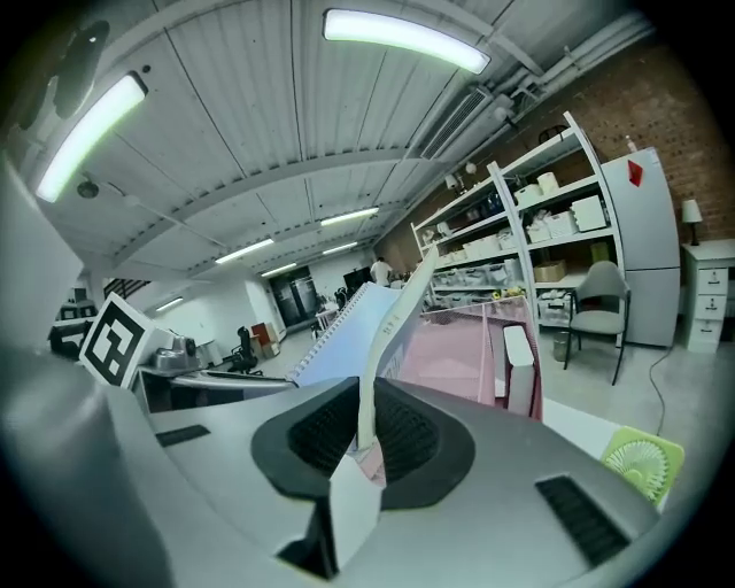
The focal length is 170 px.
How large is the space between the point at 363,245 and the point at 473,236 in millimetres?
3506

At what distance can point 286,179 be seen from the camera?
5.975 ft

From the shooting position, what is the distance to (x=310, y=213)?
334.8 centimetres

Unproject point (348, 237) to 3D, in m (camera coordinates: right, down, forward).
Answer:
(-0.508, -1.746, 5.229)

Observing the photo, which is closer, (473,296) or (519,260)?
(519,260)

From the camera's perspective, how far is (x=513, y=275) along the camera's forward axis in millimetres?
1624

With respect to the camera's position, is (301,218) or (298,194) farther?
(301,218)

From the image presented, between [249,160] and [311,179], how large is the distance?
39.12 inches

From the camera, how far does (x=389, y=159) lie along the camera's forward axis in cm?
208.5

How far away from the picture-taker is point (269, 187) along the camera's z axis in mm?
1827

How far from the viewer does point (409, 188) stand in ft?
11.865

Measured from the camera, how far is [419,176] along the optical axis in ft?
10.110

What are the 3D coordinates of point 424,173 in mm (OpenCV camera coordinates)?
(1211, -2432, 3026)

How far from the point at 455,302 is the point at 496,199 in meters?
1.694

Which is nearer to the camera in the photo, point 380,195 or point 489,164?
point 489,164

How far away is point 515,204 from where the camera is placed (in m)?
1.375

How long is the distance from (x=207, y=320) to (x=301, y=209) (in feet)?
14.146
